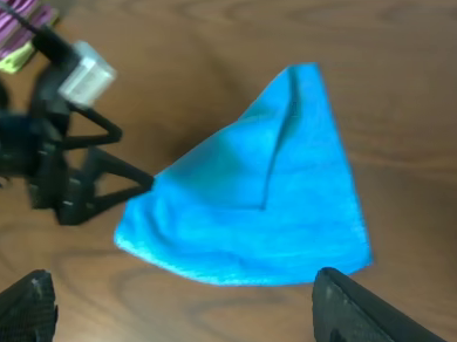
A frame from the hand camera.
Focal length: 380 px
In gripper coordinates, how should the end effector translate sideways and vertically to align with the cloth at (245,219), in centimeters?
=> right 7.9 centimeters / down 18.8 centimeters
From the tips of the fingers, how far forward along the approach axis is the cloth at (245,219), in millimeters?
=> 319 millimeters
